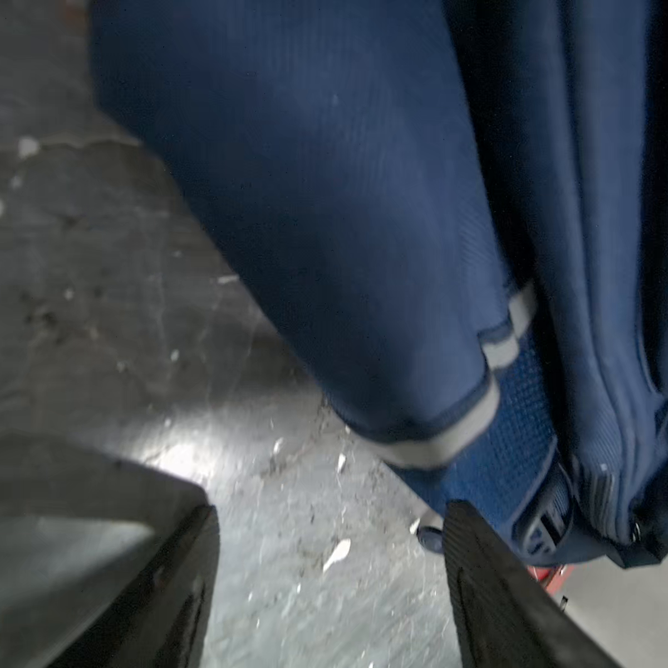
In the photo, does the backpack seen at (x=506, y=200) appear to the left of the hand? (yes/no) No.
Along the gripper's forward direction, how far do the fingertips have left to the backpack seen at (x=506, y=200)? Estimated 1.0 inches.
